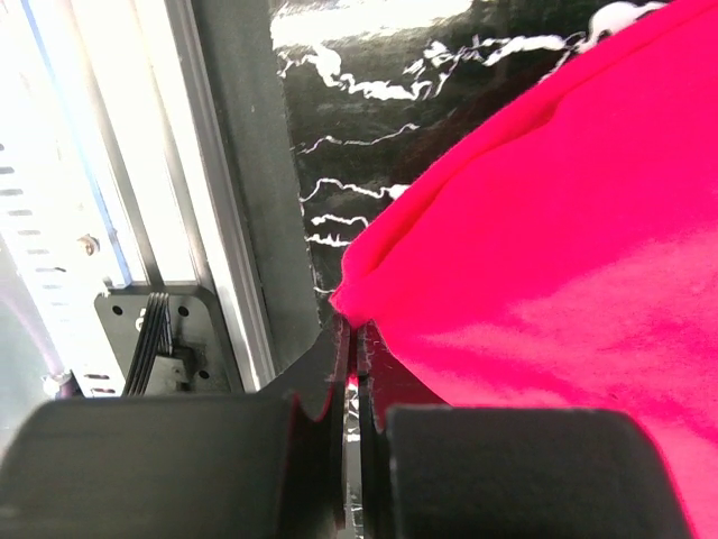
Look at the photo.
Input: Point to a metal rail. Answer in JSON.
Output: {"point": [219, 224]}
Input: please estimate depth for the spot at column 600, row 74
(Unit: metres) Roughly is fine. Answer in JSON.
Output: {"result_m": 0.13}
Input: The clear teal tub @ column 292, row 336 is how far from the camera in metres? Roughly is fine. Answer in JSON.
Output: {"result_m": null}
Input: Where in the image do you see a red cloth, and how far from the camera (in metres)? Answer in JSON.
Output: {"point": [561, 224], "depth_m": 0.15}
